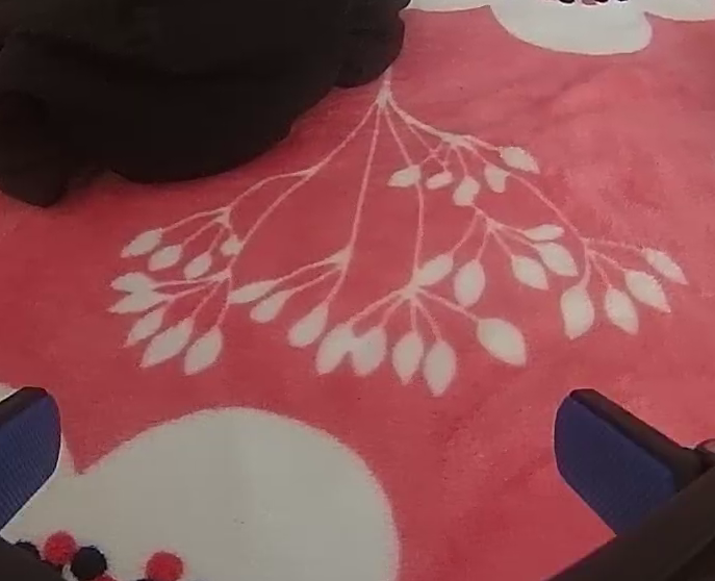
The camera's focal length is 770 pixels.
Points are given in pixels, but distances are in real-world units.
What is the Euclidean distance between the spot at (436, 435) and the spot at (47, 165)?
It comes to 20.0 centimetres.
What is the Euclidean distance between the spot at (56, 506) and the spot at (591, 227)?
It comes to 22.1 centimetres.
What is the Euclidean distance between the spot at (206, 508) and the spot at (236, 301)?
It comes to 8.4 centimetres.
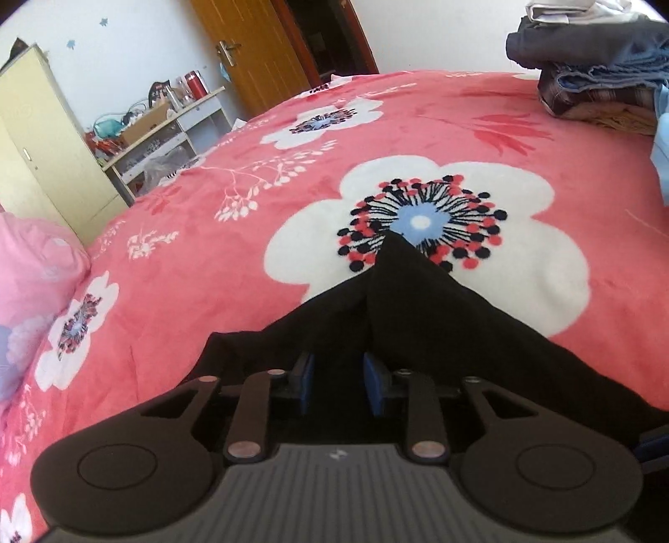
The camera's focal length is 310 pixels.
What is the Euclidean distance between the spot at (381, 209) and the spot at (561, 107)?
It comes to 28.7 centimetres.
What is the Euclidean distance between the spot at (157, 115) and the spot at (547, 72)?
It comes to 184.1 centimetres.
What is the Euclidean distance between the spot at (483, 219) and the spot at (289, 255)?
It comes to 15.3 centimetres.
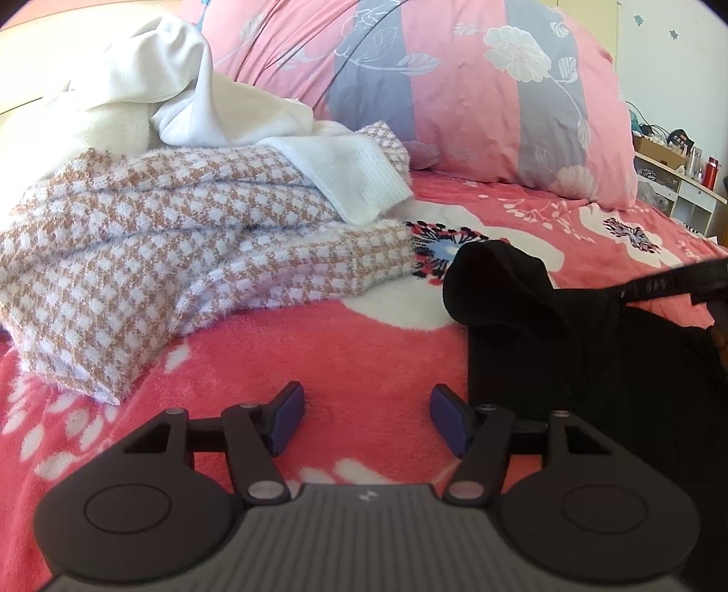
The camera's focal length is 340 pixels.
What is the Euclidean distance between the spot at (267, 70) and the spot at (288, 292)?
It comes to 38.2 centimetres.
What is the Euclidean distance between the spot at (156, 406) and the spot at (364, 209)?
It comes to 20.8 centimetres.
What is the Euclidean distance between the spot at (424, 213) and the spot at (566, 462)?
It comes to 33.3 centimetres.
